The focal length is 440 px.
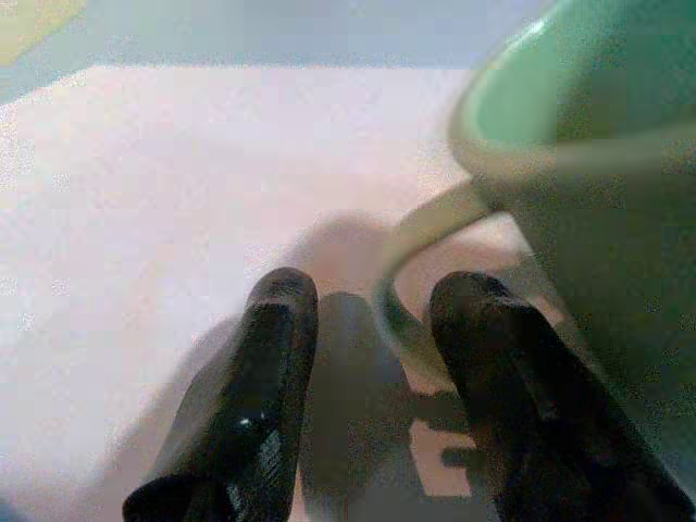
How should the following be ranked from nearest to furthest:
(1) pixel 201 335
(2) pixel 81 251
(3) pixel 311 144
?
(1) pixel 201 335 < (2) pixel 81 251 < (3) pixel 311 144

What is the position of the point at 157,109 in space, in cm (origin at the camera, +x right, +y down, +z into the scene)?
(-8.6, -6.7, 19.9)

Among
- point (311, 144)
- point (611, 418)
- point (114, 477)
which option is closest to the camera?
point (611, 418)

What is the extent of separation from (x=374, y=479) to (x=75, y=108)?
0.213 metres

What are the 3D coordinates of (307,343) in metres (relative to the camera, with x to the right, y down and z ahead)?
(-0.008, 0.017, 0.090)

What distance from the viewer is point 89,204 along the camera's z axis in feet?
0.519

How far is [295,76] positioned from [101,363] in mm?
150

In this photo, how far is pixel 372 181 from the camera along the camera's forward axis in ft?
0.490

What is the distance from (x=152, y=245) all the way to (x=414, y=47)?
0.153m

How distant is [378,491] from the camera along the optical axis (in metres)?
0.087

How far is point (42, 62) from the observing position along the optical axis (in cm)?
24.5

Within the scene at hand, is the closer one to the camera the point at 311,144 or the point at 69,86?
the point at 311,144

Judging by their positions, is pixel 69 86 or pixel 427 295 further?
pixel 69 86

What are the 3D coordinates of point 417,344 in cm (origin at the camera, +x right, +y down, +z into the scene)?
(1.7, 2.1, 10.5)

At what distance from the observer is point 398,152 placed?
15.7 cm

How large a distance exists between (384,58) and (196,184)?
0.110 metres

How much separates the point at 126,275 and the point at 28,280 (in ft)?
0.104

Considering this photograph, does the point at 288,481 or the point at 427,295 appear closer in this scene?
the point at 288,481

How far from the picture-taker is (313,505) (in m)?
0.086

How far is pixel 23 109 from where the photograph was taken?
21.2cm

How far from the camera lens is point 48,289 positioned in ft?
0.434

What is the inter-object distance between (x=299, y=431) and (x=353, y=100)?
0.479ft

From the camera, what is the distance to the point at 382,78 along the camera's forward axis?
195 mm
